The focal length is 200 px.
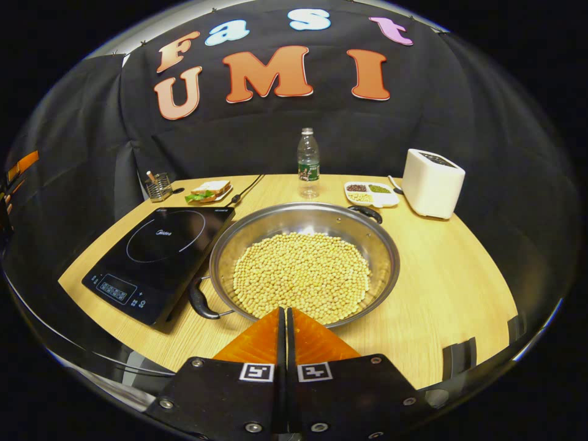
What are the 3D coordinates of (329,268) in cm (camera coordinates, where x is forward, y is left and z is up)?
(29.9, -5.7, -8.6)

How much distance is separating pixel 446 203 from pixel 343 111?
21.71 inches

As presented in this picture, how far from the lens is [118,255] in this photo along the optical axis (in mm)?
291

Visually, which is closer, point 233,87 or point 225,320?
point 225,320

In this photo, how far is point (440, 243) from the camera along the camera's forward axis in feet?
1.13

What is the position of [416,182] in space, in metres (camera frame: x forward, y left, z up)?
(0.431, -0.319, 0.112)

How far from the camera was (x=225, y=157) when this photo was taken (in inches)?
32.33

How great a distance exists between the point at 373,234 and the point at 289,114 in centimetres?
66.3

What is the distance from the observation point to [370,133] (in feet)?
2.29

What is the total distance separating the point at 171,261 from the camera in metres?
0.29

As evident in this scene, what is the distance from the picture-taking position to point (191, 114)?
0.69 metres

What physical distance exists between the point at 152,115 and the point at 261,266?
104.2 cm

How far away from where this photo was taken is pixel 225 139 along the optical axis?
0.77 meters

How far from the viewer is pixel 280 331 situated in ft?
0.35

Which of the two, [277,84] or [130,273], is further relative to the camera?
[277,84]

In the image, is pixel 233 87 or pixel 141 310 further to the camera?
pixel 233 87

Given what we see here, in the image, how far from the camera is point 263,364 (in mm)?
64

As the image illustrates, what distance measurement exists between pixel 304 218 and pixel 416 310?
0.27 meters

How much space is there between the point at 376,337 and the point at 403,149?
2.667 feet

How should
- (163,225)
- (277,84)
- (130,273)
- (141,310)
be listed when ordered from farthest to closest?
(277,84)
(163,225)
(130,273)
(141,310)

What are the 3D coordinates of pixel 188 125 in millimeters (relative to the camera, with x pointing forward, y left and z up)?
(726, 487, 513)

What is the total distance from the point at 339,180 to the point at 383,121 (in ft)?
1.21

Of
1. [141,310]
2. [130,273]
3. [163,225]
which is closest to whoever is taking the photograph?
[141,310]
